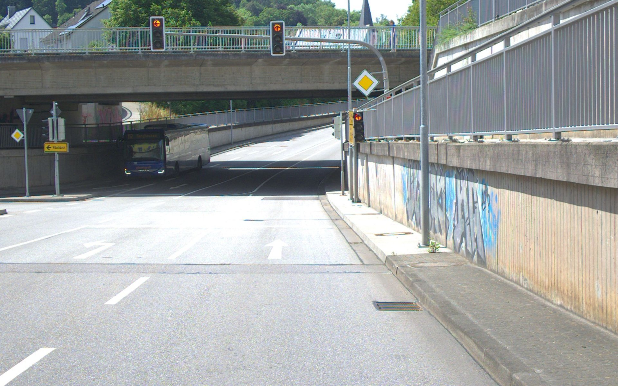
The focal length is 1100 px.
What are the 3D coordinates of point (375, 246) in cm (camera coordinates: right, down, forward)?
(133, 111, 2155)

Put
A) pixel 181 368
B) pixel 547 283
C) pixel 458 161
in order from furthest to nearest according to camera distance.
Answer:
pixel 458 161, pixel 547 283, pixel 181 368

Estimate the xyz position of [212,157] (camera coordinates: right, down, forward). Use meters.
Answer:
(-6.24, -2.05, 72.85)

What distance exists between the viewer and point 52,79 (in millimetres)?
52565

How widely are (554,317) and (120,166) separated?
59059mm

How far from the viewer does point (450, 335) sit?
10.2m

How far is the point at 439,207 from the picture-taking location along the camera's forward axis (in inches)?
802

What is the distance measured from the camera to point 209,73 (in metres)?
53.8

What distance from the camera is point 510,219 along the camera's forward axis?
1328 cm

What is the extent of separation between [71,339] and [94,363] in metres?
1.32

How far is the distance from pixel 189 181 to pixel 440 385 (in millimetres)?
54201

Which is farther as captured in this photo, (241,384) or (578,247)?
(578,247)

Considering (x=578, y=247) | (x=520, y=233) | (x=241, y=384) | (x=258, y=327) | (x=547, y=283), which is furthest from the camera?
(x=520, y=233)

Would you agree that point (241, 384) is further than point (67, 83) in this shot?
No

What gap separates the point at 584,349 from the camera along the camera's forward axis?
842cm

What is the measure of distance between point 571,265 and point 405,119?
56.3 feet

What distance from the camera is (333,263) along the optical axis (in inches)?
707

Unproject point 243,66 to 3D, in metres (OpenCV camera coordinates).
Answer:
(-3.11, -5.96, 54.06)

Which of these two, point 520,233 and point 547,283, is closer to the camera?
point 547,283

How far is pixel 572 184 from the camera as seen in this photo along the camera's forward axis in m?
9.71

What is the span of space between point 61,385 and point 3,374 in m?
0.66

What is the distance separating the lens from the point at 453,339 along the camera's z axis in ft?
32.5

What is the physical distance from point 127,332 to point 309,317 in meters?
2.01
